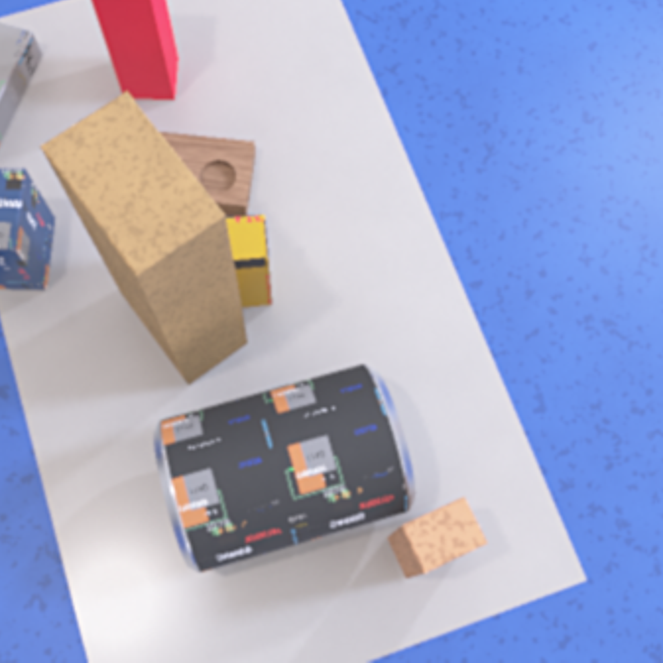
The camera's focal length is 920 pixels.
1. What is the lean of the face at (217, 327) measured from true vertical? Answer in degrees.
about 0°
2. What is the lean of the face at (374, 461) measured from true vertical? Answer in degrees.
about 67°
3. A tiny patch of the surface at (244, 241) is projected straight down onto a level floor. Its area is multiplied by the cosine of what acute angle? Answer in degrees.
about 0°
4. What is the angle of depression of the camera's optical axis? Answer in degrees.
about 73°
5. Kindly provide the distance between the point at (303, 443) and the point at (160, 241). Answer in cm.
about 12 centimeters
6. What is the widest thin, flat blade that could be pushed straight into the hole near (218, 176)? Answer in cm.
about 2 centimeters
